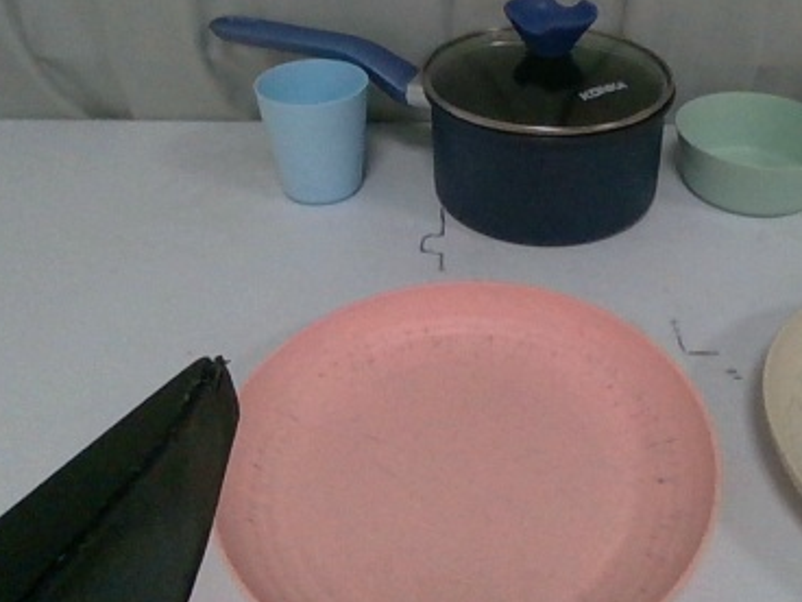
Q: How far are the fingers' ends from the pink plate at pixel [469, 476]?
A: The pink plate at pixel [469, 476] is located 32.8 centimetres from the end effector's fingertips.
